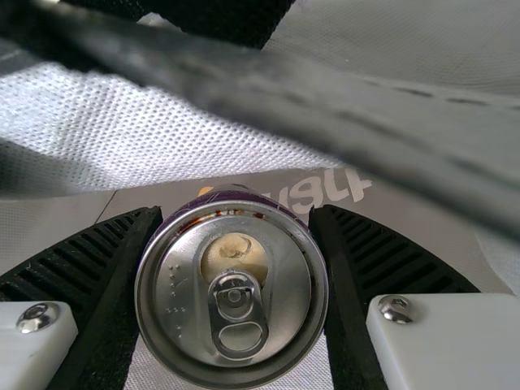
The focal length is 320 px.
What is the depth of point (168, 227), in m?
0.088
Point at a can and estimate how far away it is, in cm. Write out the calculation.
Position in the image: (231, 286)
Edge pixels: (177, 373), (287, 209)
Apparent size = sqrt((287 - 177)^2 + (373 - 209)^2) = 197 px
Physical size ≈ 5.5 cm
Distance from the camera = focal length * physical size / apparent size = 320 * 5.5 / 197 = 8.9 cm
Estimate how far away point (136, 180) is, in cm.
8.1
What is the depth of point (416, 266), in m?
0.080
